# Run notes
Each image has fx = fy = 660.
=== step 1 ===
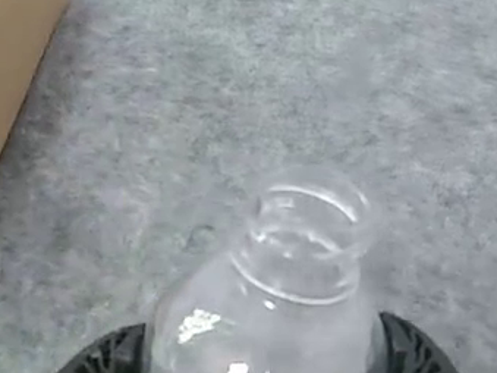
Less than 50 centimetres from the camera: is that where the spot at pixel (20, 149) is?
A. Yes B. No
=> A. Yes
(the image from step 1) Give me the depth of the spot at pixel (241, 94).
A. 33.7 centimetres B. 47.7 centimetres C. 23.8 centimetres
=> A. 33.7 centimetres
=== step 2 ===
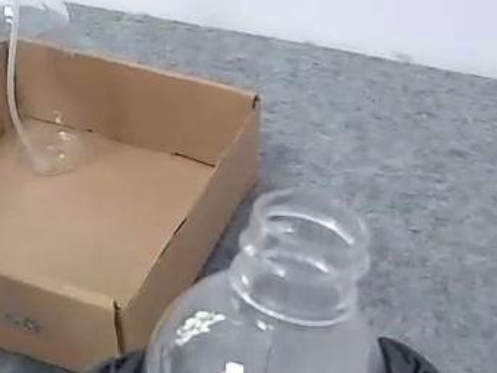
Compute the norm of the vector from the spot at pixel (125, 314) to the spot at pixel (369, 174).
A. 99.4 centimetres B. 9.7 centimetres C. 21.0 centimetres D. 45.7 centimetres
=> C. 21.0 centimetres
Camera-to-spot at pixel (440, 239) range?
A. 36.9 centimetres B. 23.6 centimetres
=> A. 36.9 centimetres
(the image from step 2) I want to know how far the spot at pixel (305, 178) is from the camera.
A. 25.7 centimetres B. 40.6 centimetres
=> B. 40.6 centimetres
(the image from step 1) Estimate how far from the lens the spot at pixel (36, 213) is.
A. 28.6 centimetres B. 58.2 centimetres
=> A. 28.6 centimetres
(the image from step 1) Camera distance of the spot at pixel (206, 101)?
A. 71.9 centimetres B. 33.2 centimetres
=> B. 33.2 centimetres
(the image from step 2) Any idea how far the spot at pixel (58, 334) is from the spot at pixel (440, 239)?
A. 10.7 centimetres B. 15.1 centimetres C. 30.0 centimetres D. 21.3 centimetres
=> D. 21.3 centimetres
